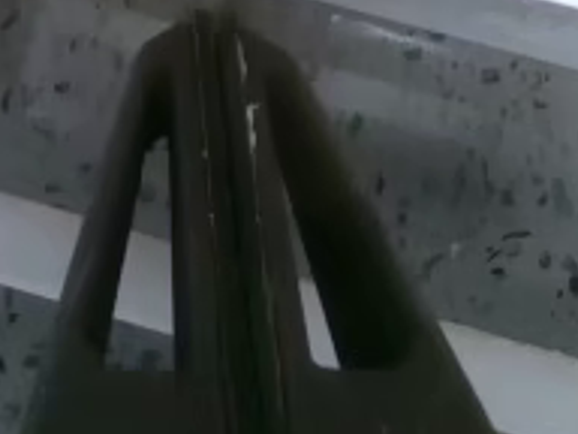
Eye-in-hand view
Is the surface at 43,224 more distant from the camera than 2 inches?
Yes

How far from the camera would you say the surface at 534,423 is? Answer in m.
0.135 meters

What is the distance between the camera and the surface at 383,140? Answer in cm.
17.0 centimeters

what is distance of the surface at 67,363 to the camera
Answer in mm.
79 millimeters

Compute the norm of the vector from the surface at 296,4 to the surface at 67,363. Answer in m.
0.104 meters

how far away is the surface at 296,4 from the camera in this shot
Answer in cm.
16.9 centimeters

